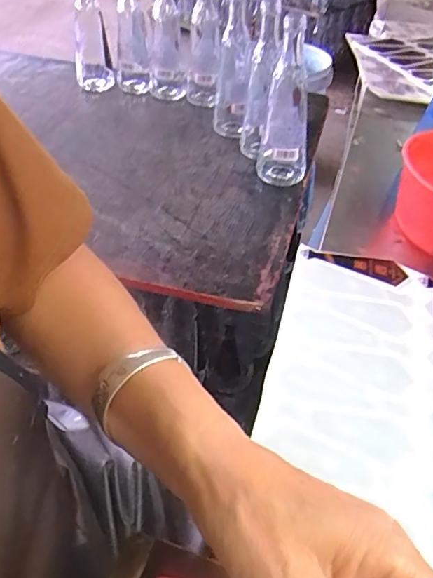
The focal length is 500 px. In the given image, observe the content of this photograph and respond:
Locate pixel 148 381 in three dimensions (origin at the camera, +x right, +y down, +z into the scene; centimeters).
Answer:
(-3.3, 4.5, 24.5)

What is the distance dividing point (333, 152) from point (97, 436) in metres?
1.760

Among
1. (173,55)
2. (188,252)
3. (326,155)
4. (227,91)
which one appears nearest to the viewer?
(188,252)

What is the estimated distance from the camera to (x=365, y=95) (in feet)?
2.772

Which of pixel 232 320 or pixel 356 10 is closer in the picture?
pixel 232 320

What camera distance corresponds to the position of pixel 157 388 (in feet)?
0.786

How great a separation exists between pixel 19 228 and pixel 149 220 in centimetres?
37.1

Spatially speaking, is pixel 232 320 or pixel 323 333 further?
pixel 232 320

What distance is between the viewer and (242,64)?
711mm

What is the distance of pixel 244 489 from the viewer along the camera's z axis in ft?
0.638

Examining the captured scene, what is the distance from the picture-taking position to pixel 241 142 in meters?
0.785

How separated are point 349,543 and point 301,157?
0.587m

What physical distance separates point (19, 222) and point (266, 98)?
492mm

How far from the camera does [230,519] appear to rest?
192 mm

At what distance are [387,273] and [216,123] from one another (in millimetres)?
443

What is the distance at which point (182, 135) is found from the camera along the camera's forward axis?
83.0 cm

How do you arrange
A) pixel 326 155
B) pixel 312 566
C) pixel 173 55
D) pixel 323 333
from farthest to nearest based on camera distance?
pixel 326 155 > pixel 173 55 > pixel 323 333 > pixel 312 566

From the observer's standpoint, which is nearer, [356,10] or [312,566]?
[312,566]

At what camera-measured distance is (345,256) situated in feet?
1.709

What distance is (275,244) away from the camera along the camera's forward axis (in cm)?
60.8

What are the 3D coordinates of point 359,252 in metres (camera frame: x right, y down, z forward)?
(0.150, -0.039, 0.521)

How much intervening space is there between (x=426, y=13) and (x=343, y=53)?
0.750m

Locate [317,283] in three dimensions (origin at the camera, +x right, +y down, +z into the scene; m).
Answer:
(0.099, -0.005, 0.490)
